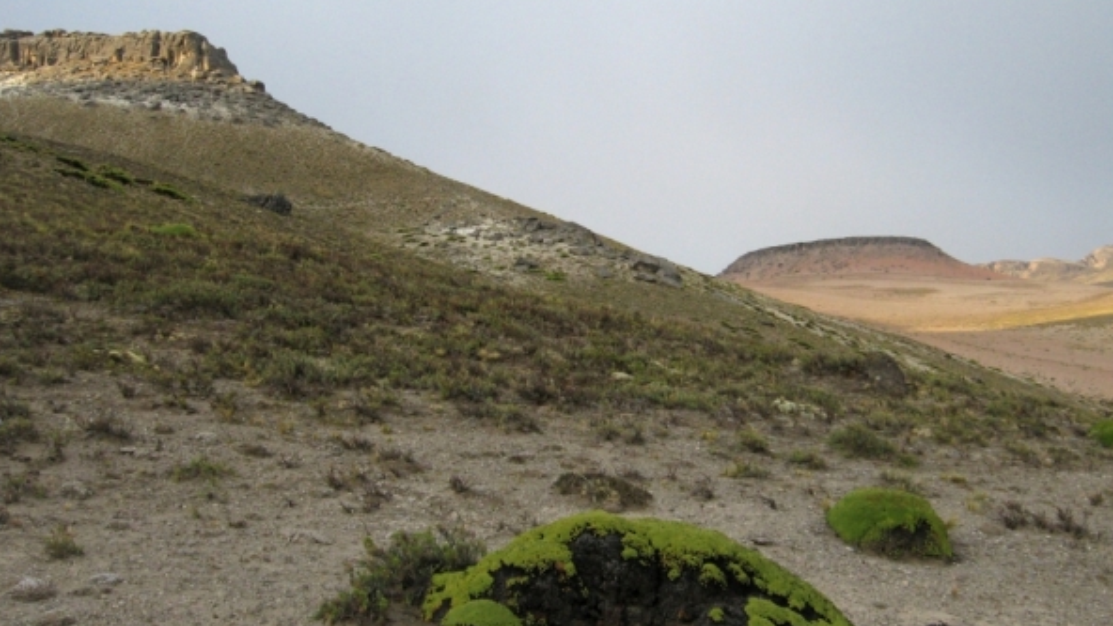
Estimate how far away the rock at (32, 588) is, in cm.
691.0
